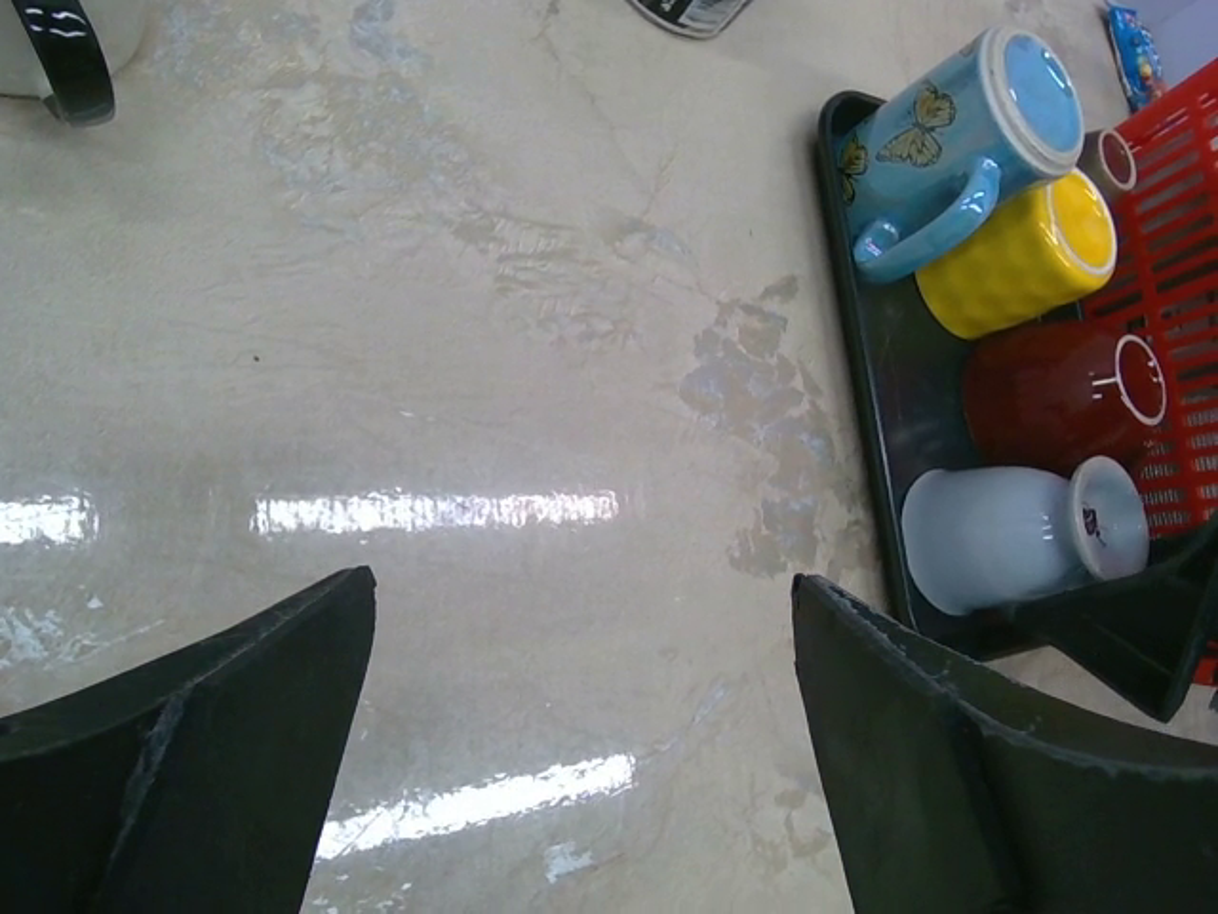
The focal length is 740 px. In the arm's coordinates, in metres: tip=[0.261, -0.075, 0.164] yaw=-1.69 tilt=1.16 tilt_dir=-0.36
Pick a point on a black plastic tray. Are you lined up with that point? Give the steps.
Black plastic tray: pixel (906, 362)
Spot straight below the gripper: (401, 619)
Gap right in the picture ≈ 0.296 m
Gap up in the picture ≈ 0.161 m
Picture right, in the arm's axes = (cos(yaw), sin(yaw)) = (cos(-1.69), sin(-1.69)) = (-0.119, -0.993)
Picture up, in the arm's axes = (-sin(yaw), cos(yaw)) = (0.993, -0.119)
Move = gap right × picture right + gap up × picture up = 0.296 × (-0.119, -0.993) + 0.161 × (0.993, -0.119) = (0.125, -0.313) m
Goal = tip + move = (0.261, -0.075) + (0.125, -0.313) = (0.386, -0.388) m
Length of the move = √(0.125² + (-0.313)²) = 0.337 m
Lined up (within 0.02 m)? 0.337 ≥ 0.02, so no
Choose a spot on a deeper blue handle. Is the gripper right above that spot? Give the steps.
Deeper blue handle: pixel (885, 256)
Spot straight below the gripper: (401, 619)
Gap right in the picture ≈ 0.233 m
Gap up in the picture ≈ 0.195 m
Picture right, in the arm's axes = (cos(yaw), sin(yaw)) = (cos(-1.69), sin(-1.69)) = (-0.119, -0.993)
Picture up, in the arm's axes = (-sin(yaw), cos(yaw)) = (0.993, -0.119)
Move = gap right × picture right + gap up × picture up = 0.233 × (-0.119, -0.993) + 0.195 × (0.993, -0.119) = (0.166, -0.255) m
Goal = tip + move = (0.261, -0.075) + (0.166, -0.255) = (0.427, -0.330) m
Length of the move = √(0.166² + (-0.255)²) = 0.304 m
Lined up (within 0.02 m)? 0.304 ≥ 0.02, so no
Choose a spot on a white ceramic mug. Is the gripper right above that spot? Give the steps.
White ceramic mug: pixel (1000, 534)
Spot straight below the gripper: (401, 619)
Gap right in the picture ≈ 0.294 m
Gap up in the picture ≈ 0.047 m
Picture right, in the arm's axes = (cos(yaw), sin(yaw)) = (cos(-1.69), sin(-1.69)) = (-0.119, -0.993)
Picture up, in the arm's axes = (-sin(yaw), cos(yaw)) = (0.993, -0.119)
Move = gap right × picture right + gap up × picture up = 0.294 × (-0.119, -0.993) + 0.047 × (0.993, -0.119) = (0.012, -0.298) m
Goal = tip + move = (0.261, -0.075) + (0.012, -0.298) = (0.273, -0.373) m
Length of the move = √(0.012² + (-0.298)²) = 0.298 m
Lined up (within 0.02 m)? 0.298 ≥ 0.02, so no
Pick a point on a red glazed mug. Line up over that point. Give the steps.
Red glazed mug: pixel (1059, 395)
Spot straight below the gripper: (401, 619)
Gap right in the picture ≈ 0.364 m
Gap up in the picture ≈ 0.135 m
Picture right, in the arm's axes = (cos(yaw), sin(yaw)) = (cos(-1.69), sin(-1.69)) = (-0.119, -0.993)
Picture up, in the arm's axes = (-sin(yaw), cos(yaw)) = (0.993, -0.119)
Move = gap right × picture right + gap up × picture up = 0.364 × (-0.119, -0.993) + 0.135 × (0.993, -0.119) = (0.091, -0.378) m
Goal = tip + move = (0.261, -0.075) + (0.091, -0.378) = (0.352, -0.453) m
Length of the move = √(0.091² + (-0.378)²) = 0.389 m
Lined up already (within 0.02 m)? 0.389 ≥ 0.02, so no
